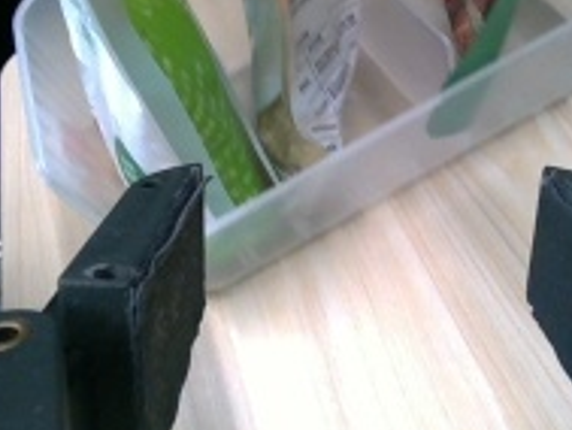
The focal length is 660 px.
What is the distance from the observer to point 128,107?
0.680 feet

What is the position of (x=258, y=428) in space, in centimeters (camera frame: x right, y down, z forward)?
(-1.0, 7.8, 24.8)

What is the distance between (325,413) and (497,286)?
7.9 cm

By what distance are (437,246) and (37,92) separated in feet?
0.554

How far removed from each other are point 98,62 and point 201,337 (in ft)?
0.419

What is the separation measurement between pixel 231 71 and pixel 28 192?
5.12 inches

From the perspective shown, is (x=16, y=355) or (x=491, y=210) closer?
(x=16, y=355)

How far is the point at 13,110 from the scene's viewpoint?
0.415 m

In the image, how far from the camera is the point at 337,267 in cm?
27.3

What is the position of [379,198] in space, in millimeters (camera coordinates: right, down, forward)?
(40, -7, 278)

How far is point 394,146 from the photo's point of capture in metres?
0.245

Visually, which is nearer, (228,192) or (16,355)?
(16,355)

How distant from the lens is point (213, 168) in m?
0.231

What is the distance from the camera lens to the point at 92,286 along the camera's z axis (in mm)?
70

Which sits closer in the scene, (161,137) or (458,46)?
(161,137)

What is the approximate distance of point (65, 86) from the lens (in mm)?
287

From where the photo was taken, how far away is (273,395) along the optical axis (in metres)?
0.253

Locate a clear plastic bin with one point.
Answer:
[528,71]
